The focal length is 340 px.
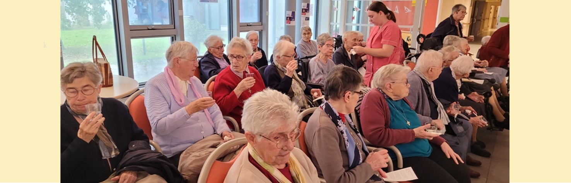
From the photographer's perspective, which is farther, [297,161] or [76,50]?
[76,50]

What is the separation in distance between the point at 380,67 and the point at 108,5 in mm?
3326

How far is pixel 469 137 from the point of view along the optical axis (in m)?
2.89

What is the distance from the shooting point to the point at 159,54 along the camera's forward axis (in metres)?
5.01

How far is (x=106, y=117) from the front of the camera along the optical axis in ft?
5.22

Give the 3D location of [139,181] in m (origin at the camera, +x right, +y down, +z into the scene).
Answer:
(-0.64, 0.40, 1.50)

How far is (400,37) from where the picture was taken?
11.1 feet

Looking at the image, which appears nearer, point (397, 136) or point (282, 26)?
point (397, 136)

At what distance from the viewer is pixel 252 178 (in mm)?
1229

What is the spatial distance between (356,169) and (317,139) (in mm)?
268

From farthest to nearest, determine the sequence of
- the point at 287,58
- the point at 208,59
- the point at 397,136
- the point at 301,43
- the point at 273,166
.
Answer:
the point at 301,43, the point at 208,59, the point at 287,58, the point at 397,136, the point at 273,166

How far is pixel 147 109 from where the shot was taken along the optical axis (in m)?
2.01

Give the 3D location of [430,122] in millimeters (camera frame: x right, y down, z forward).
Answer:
(1025, 222, 2406)

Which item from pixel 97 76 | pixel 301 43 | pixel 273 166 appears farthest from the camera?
pixel 301 43

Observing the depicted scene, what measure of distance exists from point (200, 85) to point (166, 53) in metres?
0.30

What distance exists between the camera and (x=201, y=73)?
3570 millimetres

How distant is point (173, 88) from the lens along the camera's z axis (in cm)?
207

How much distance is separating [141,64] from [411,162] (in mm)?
3960

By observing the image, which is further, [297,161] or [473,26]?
[473,26]

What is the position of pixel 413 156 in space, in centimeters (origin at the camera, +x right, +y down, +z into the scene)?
(81, 41, 216)

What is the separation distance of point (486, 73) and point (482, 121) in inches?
68.0

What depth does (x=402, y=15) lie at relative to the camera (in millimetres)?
6816

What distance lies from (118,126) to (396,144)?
1.59 meters
